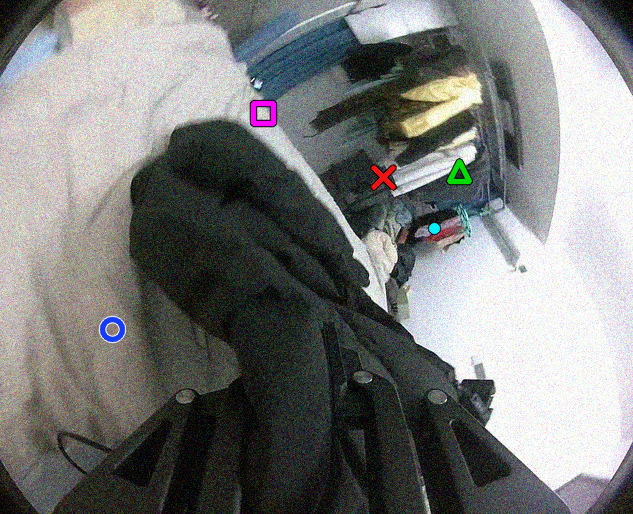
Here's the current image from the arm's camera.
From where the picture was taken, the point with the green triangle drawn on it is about 1.64 m away.
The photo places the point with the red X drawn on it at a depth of 1.95 m.
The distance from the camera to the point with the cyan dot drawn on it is 2.09 m.
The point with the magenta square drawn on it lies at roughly 0.75 m from the camera.
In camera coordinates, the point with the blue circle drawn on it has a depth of 0.16 m.
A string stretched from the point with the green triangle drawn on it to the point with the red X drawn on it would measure 0.68 m.
